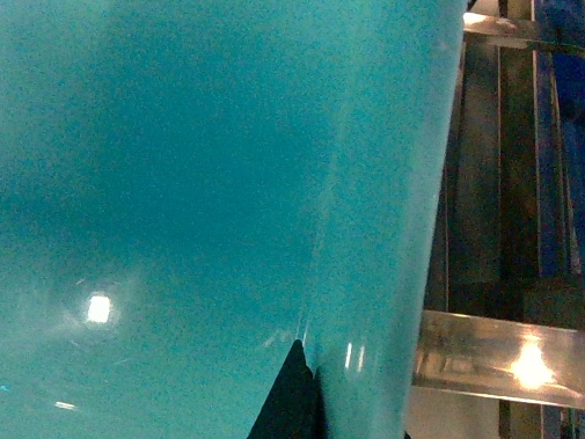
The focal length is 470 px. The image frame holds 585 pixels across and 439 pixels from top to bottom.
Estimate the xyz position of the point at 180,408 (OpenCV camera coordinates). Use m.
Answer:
(-0.038, 0.065, 0.156)

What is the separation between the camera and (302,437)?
7.1 cm

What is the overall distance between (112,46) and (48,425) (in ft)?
0.458

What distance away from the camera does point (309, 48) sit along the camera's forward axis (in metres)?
0.168

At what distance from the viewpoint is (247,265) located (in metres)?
0.159

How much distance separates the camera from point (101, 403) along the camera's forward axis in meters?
0.158

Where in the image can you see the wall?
(380, 247)

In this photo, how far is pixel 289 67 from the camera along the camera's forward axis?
0.171 metres

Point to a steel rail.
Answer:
(521, 358)

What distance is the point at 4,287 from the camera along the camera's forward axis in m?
0.166

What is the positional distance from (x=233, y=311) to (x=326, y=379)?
77 mm

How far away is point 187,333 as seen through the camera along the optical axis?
0.519 feet

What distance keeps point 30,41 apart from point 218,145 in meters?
0.083

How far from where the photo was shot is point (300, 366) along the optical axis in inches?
3.41

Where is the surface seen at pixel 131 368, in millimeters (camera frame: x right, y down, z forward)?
(-56, 52, 159)

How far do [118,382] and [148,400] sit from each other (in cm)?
1.2
